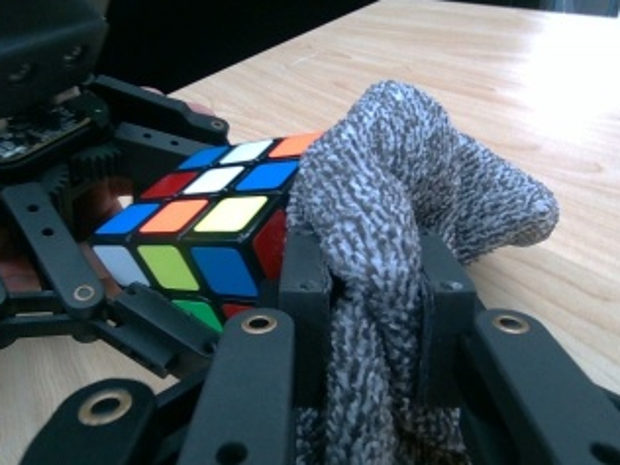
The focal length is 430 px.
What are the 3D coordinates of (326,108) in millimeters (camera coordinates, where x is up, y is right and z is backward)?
(113, 16, -389)

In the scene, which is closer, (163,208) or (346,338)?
(346,338)

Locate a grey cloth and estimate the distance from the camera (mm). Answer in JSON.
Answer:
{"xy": [411, 210], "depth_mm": 84}

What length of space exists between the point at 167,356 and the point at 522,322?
3.50 inches

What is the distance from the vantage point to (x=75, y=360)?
0.757 ft

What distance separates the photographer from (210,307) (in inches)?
4.43

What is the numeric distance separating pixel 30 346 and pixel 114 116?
15.7 centimetres

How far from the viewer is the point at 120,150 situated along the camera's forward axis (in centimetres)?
15.7

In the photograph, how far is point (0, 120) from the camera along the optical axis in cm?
13.0

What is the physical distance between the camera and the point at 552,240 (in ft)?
0.727

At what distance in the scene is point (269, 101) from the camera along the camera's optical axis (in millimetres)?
428

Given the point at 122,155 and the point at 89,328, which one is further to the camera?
the point at 122,155

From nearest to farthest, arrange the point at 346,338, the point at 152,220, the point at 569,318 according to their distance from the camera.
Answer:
the point at 346,338 < the point at 152,220 < the point at 569,318

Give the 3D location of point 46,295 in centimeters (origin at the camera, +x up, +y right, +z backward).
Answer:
(-1.7, -7.1, -11.6)

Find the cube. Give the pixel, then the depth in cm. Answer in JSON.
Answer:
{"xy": [205, 226], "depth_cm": 10.3}

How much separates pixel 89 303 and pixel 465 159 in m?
0.131

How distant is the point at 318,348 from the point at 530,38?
46.0cm

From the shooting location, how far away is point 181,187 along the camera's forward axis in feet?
0.421

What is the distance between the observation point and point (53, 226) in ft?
0.405
